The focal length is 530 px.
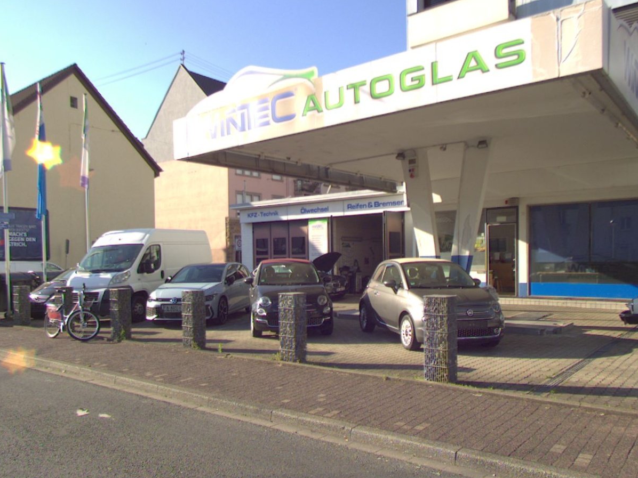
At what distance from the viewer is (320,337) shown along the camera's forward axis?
401 inches

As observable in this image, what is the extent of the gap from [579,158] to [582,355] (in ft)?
26.1

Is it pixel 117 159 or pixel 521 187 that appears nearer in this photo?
pixel 521 187

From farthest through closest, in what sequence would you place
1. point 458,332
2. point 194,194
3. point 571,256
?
point 194,194, point 571,256, point 458,332

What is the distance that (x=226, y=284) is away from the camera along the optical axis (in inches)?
512

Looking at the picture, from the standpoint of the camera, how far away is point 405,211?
2003cm

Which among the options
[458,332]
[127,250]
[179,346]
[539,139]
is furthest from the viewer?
[127,250]

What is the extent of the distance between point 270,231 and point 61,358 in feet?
52.2

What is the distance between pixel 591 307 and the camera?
15.0 meters

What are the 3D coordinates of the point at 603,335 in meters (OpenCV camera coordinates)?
(5.30, 1.76, 10.09)

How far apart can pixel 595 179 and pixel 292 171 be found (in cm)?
833

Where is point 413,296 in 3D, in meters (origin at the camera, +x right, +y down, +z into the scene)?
(1.56, 0.92, 8.80)

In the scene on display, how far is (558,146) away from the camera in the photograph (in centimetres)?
1279

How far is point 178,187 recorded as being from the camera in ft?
147

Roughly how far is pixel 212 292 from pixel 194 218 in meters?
32.2

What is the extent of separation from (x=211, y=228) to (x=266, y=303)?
33.0m

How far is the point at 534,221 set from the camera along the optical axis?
16672mm

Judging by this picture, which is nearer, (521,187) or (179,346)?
(179,346)

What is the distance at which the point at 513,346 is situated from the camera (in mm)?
9093

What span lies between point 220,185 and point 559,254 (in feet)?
97.1

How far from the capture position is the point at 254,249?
2492 cm

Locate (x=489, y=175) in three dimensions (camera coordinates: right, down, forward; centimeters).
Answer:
(368, -133, 1177)

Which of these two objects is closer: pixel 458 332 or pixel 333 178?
pixel 458 332
